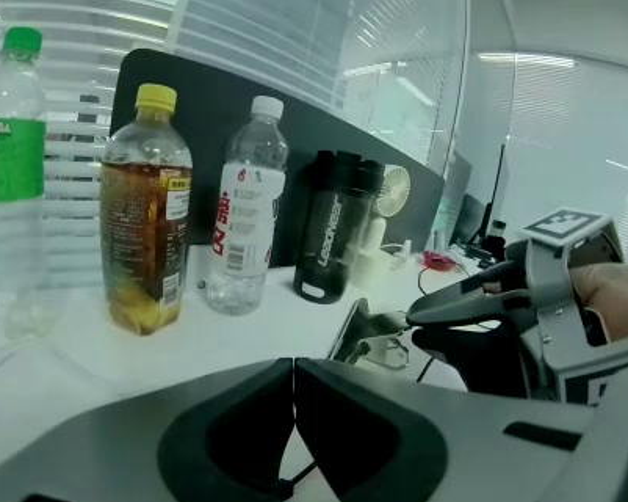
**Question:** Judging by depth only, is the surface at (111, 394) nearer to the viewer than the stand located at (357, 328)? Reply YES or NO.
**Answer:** YES

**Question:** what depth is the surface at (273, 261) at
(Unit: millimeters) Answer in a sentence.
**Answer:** The surface at (273, 261) has a depth from the camera of 335 millimeters.

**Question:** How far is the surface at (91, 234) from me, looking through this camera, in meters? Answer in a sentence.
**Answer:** The distance from the camera to the surface at (91, 234) is 0.198 meters.

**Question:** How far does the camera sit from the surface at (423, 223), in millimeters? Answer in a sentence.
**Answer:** From where the picture was taken, the surface at (423, 223) is about 658 millimeters away.

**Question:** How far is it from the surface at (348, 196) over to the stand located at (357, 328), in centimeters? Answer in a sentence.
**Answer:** The straight-line distance between the surface at (348, 196) and the stand located at (357, 328) is 15.3 centimeters.

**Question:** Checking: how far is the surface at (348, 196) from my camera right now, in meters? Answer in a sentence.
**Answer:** The surface at (348, 196) is at a depth of 0.266 meters.

